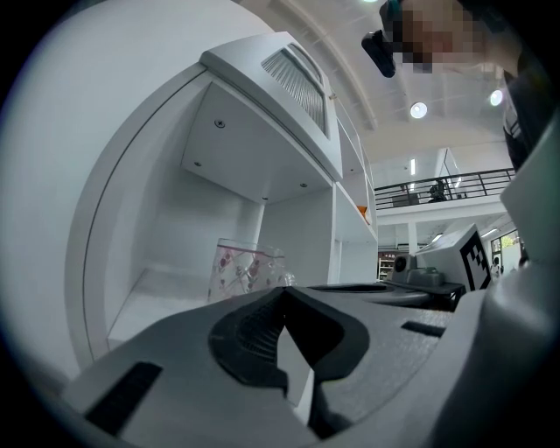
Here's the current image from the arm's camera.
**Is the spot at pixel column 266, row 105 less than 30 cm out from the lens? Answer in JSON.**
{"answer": true}

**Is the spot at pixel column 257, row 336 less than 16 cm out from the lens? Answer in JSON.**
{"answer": true}

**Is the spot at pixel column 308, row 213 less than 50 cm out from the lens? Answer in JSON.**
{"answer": true}

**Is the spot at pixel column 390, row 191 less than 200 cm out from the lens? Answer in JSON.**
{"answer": false}

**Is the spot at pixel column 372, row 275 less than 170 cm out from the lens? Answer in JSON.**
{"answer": true}

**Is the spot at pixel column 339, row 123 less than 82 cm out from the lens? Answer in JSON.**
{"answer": true}

